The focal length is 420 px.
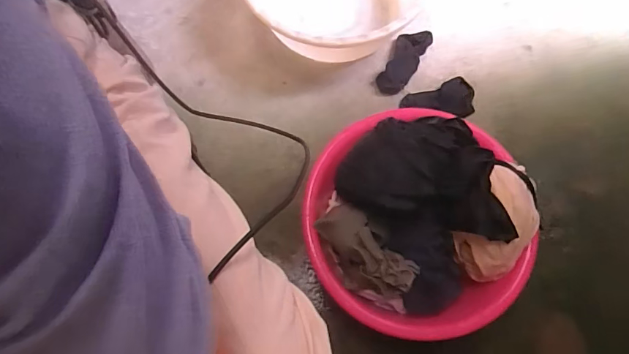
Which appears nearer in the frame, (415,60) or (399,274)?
(399,274)

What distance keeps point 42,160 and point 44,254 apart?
0.030 metres

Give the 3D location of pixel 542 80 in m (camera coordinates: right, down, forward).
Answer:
(0.475, -0.200, 0.869)

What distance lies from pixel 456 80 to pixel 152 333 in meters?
0.797

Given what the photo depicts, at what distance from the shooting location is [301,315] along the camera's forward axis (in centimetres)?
33.6

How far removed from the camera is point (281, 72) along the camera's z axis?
857 mm

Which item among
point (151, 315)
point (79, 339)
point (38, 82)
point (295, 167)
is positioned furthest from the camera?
point (295, 167)

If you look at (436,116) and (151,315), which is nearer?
(151,315)

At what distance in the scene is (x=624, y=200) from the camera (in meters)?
0.769

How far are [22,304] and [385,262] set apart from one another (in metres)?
0.500

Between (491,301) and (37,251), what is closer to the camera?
(37,251)

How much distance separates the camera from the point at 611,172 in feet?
2.582

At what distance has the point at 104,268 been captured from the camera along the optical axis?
143 mm

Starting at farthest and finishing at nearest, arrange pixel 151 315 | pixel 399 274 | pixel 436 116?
1. pixel 436 116
2. pixel 399 274
3. pixel 151 315

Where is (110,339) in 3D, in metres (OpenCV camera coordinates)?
(-0.078, 0.062, 0.161)

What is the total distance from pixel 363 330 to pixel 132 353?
61.9 centimetres

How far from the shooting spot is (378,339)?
0.729 metres

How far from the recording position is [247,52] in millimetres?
872

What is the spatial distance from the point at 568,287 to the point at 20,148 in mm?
835

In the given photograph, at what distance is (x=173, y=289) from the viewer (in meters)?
0.186

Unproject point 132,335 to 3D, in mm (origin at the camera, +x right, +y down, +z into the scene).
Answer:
(-72, 63, 167)

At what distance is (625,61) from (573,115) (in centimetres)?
17.8

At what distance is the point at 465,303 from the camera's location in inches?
24.07
